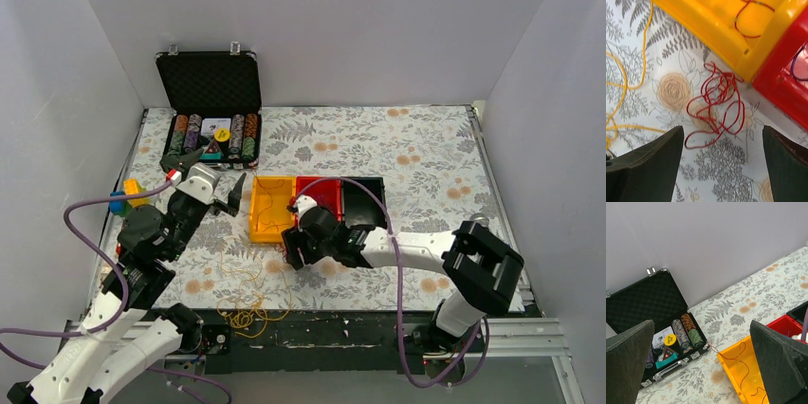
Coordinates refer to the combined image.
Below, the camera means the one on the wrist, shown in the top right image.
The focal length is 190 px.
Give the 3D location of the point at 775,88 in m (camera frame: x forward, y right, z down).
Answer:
(0.128, 0.048, -0.009)

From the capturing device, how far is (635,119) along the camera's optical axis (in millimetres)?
223

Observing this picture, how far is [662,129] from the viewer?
21.2 cm

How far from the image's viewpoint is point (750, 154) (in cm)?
18.2

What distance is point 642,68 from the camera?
21.2 cm

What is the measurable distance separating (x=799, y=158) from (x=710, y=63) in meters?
0.127

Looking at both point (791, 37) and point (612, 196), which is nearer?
point (612, 196)

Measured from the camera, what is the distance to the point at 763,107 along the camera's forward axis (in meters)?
0.173

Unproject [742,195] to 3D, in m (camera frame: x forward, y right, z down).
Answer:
(0.189, 0.036, 0.097)

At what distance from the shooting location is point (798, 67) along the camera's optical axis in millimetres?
154

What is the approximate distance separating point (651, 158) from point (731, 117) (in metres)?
0.109

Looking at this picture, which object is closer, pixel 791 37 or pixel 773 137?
pixel 791 37

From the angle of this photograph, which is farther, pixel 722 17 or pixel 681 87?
pixel 681 87

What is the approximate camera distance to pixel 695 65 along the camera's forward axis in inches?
7.53

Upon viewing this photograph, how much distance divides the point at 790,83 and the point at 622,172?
4.24 inches

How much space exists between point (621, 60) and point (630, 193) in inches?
7.19

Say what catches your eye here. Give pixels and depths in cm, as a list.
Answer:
- yellow bin (729, 17): 17.2 cm

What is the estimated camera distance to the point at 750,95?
0.577ft
